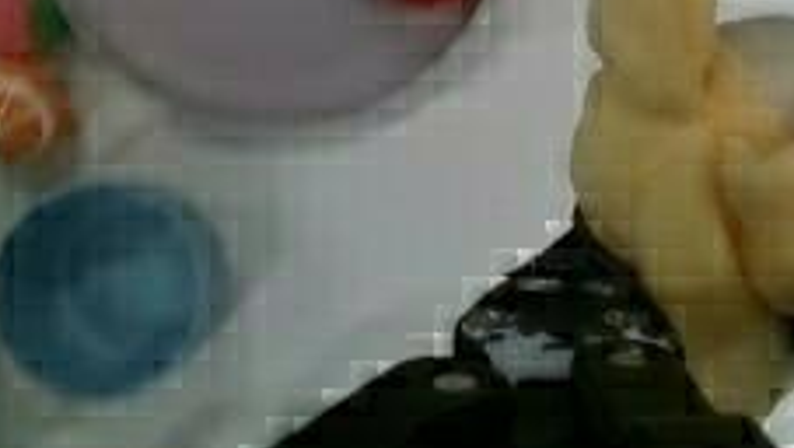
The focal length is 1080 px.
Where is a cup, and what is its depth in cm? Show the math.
Pixel: (106, 285)
Edge pixels: (63, 195), (154, 376)
Apparent size = √((154 - 63)² + (376 - 195)²) = 203 px
True size ≈ 10.1 cm
Distance = focal length · true size / apparent size = 1080 · 10.1 / 203 = 53.7 cm
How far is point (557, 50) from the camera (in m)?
0.55
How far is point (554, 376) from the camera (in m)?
0.11
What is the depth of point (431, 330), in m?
0.57
